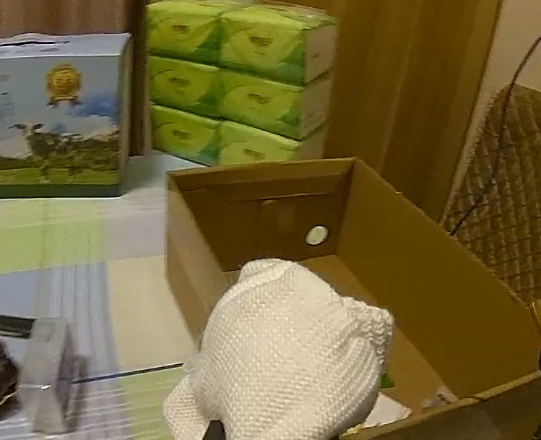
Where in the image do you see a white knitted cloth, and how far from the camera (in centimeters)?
[289, 379], 13.0 centimetres
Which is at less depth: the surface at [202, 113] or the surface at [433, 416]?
surface at [433, 416]
